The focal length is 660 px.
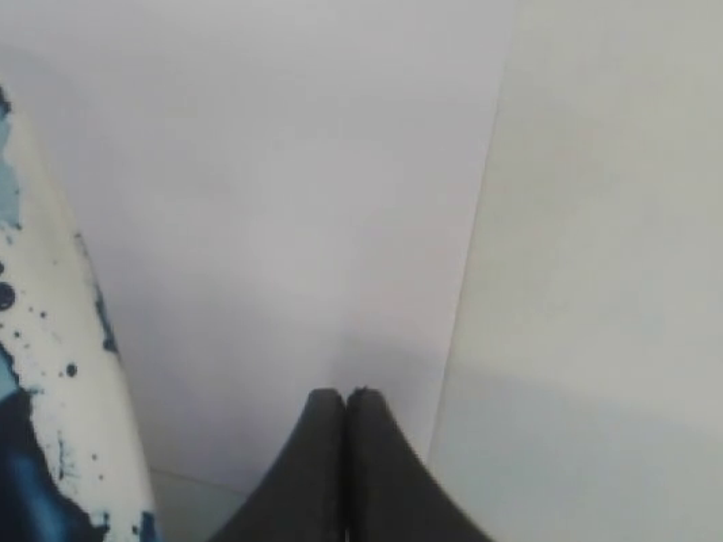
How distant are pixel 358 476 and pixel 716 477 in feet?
0.290

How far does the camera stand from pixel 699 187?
160 millimetres

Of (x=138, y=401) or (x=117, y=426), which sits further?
(x=138, y=401)

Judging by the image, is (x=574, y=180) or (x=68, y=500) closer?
(x=68, y=500)

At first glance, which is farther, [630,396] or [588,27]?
[588,27]

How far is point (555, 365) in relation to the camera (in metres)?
0.141

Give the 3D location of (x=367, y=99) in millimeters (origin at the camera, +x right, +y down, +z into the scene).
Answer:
(1, -40, 157)

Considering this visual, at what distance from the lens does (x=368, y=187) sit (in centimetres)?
14.9

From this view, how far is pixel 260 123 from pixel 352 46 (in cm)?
3.1

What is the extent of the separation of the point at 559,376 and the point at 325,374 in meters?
0.049

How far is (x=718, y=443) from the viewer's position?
0.140m

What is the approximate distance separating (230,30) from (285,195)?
45 millimetres

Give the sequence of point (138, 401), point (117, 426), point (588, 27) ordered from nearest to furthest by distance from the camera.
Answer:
point (117, 426) → point (138, 401) → point (588, 27)

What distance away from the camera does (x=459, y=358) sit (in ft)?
0.456

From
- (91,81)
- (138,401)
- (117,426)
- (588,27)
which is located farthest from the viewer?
(588,27)

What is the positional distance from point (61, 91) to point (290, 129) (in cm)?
5.2

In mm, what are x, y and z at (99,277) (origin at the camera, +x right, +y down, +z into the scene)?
(-53, 1, 135)

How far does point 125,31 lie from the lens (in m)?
0.154

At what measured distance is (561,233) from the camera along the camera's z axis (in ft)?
0.497

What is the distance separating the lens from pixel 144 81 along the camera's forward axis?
15.1 centimetres

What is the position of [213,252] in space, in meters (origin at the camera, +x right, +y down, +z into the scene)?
(-0.031, -0.004, 0.139)

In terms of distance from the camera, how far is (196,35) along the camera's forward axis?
6.16 inches

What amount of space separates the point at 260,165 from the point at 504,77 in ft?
0.209
